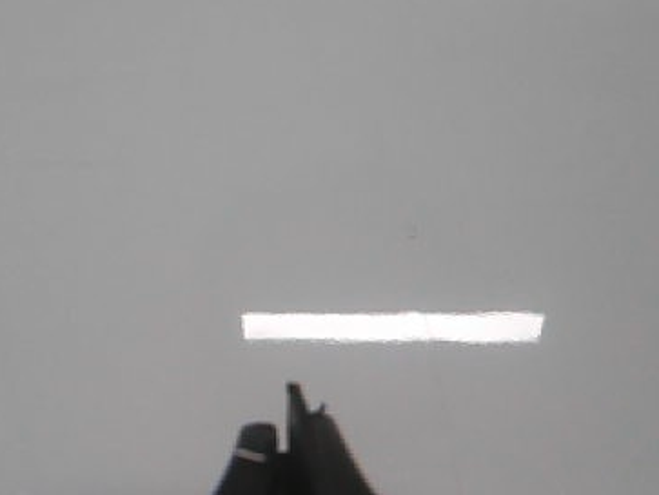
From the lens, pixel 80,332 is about 36.9 cm away.
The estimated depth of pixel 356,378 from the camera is 36.5 cm.
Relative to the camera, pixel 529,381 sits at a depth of 36.5 cm.
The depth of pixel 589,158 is 38.4 cm.
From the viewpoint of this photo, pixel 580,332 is 36.9 cm away.
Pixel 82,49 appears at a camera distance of 39.2 cm.
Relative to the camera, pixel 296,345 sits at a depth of 36.8 cm.
